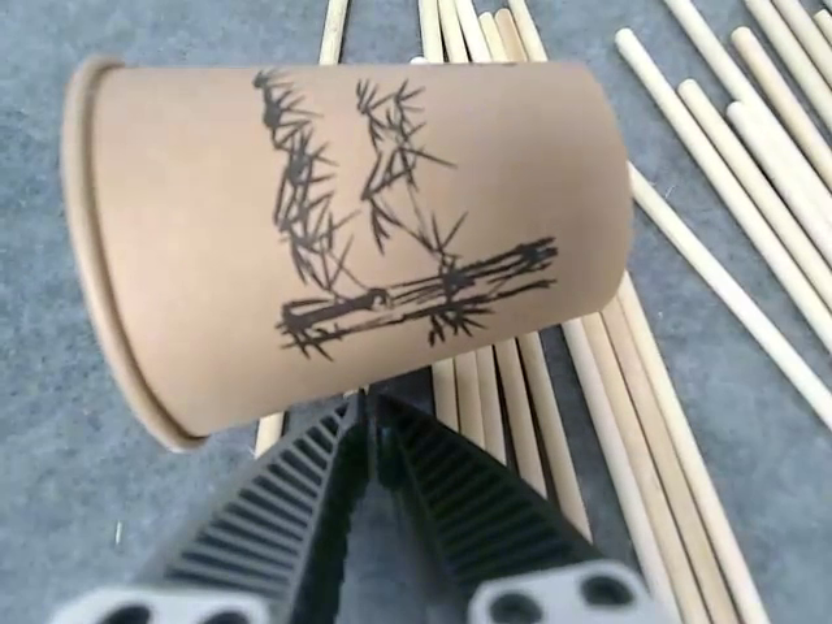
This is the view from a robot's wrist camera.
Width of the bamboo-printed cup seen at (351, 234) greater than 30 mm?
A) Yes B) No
A
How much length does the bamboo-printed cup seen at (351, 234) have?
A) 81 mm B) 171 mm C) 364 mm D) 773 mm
A
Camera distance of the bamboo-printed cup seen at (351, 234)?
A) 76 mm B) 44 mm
A
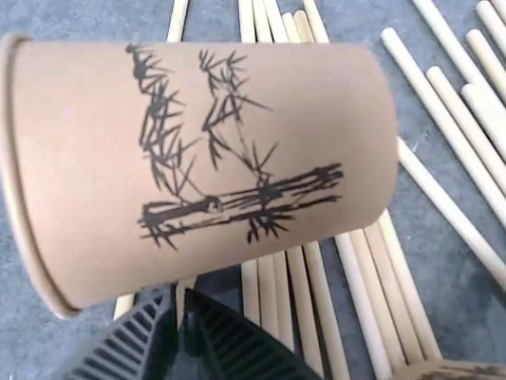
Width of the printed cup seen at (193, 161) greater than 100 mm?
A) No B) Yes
A
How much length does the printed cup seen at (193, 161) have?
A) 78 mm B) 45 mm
A
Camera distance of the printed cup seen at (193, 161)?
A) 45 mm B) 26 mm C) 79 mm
C
